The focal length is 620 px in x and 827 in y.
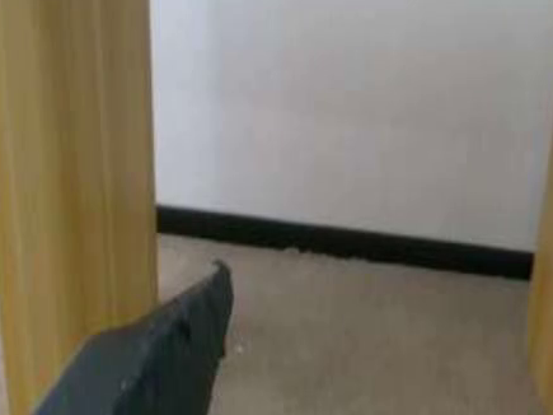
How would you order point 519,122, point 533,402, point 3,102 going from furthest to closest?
point 519,122 → point 533,402 → point 3,102

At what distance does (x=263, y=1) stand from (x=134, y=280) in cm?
47.4

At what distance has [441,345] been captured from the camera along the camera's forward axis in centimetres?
99.2

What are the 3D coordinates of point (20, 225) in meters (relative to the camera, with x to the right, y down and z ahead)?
(-0.258, 0.018, 0.707)

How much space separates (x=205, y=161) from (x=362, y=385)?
0.552m

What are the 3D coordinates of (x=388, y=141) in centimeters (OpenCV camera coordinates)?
(22.5, -9.8, 123.0)

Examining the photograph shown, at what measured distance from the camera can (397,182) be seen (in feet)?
4.068

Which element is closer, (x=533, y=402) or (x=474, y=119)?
(x=533, y=402)

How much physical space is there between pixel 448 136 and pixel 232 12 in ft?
1.478

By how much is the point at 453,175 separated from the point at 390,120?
150 mm

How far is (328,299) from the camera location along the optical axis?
3.705 feet

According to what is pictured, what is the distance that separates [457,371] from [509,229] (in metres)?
0.382

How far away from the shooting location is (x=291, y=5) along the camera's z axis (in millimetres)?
1222

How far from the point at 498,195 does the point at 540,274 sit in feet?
0.990

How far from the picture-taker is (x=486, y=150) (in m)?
1.196

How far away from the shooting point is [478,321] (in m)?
1.058

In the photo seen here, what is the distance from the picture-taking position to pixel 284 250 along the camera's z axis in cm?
130.0

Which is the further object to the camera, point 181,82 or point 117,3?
point 181,82

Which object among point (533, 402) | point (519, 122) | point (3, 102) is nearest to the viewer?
point (3, 102)

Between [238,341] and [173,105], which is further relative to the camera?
[173,105]

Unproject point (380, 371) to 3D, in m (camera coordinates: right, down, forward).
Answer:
(0.160, 0.189, 0.929)

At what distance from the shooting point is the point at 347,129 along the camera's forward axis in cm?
124.1

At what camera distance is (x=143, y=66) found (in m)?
1.016
